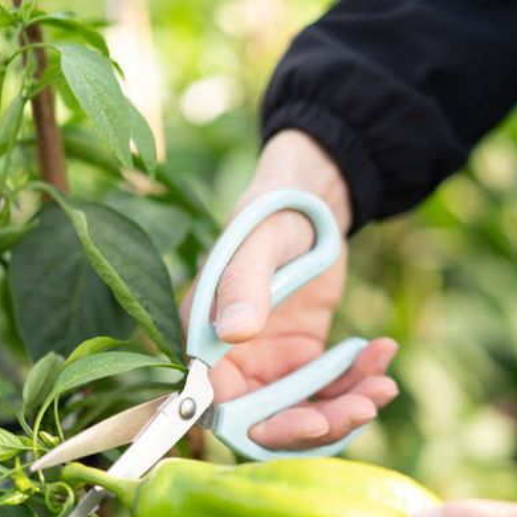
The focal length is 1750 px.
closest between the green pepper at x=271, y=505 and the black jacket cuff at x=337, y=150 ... The green pepper
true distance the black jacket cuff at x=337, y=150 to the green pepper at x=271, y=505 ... 361 mm
